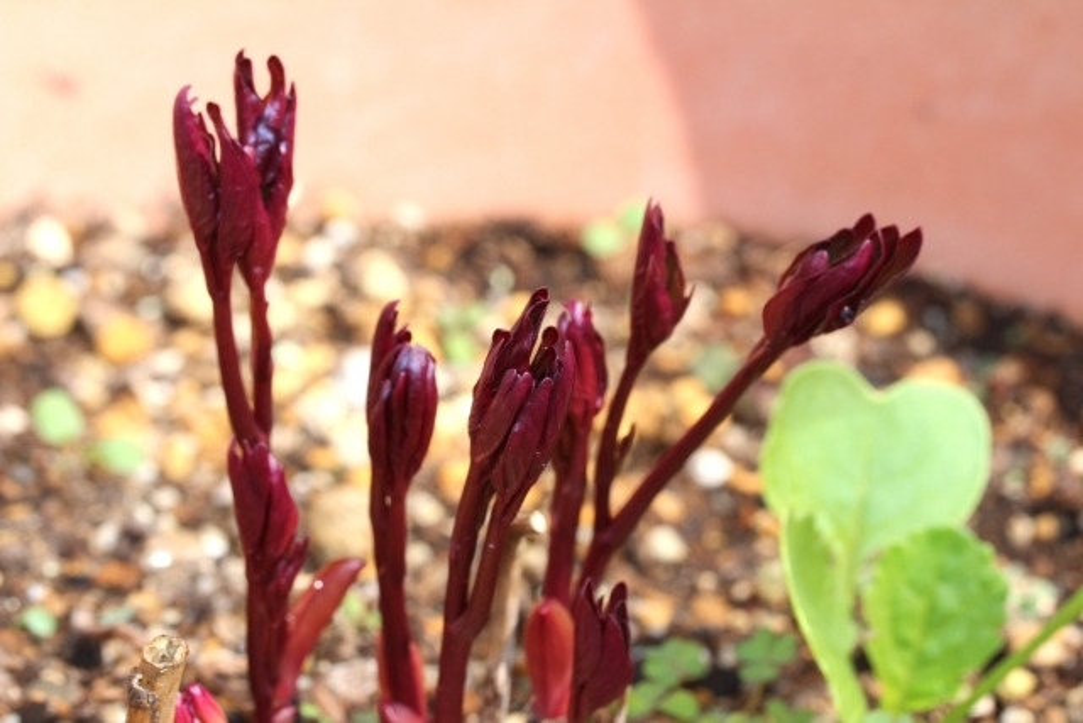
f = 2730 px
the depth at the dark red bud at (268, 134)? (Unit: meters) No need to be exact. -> 0.33 m
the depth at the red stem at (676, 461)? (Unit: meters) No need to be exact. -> 0.33 m
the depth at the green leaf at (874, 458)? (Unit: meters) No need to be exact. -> 0.41 m
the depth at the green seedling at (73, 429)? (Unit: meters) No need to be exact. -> 0.44 m
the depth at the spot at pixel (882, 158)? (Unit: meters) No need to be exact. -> 0.49 m
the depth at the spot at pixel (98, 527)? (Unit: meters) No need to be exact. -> 0.42 m
